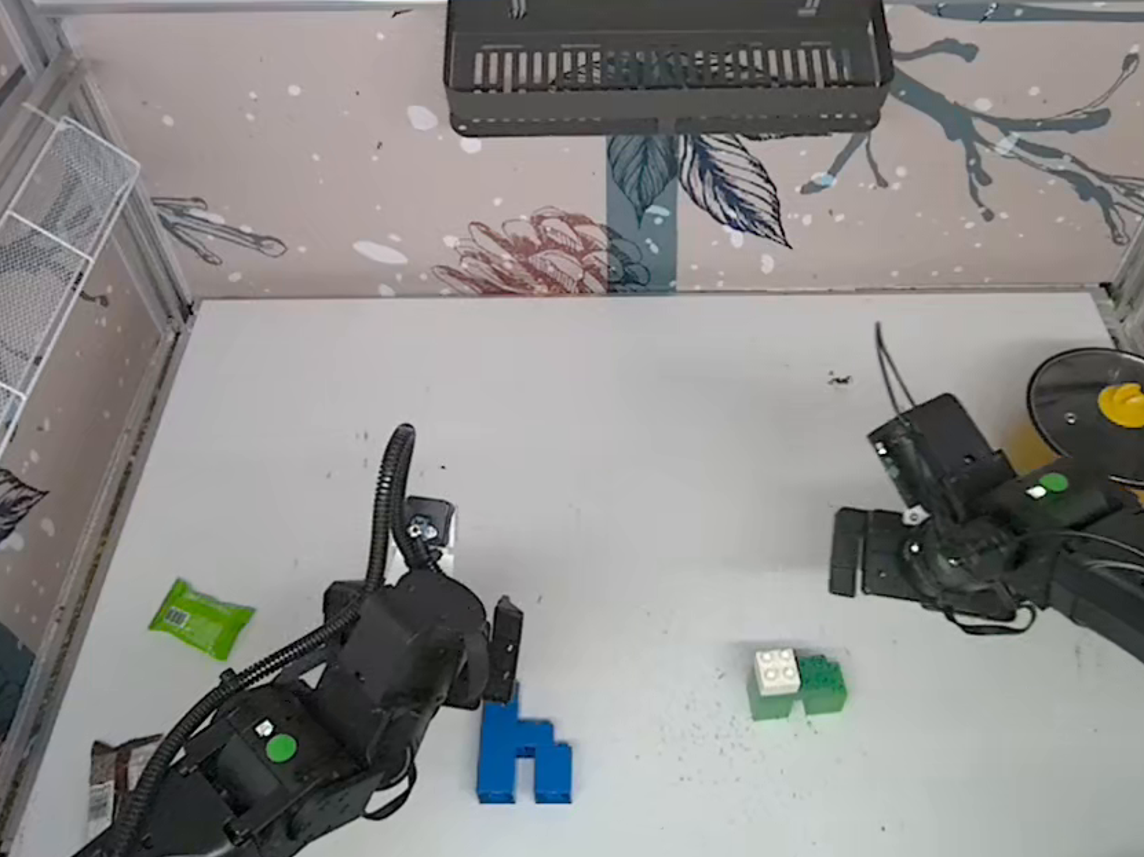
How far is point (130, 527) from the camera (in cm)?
103.6
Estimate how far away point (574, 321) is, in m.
1.26
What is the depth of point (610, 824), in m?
0.84
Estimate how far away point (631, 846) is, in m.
0.83
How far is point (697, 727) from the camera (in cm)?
89.3
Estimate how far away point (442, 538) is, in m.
0.67
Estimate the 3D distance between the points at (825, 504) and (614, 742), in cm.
33.5
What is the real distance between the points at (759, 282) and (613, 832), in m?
0.68
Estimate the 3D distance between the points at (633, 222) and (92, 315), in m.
0.63
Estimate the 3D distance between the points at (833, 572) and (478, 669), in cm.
31.6
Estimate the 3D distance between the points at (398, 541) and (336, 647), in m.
0.13
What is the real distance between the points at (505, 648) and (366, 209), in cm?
64.8
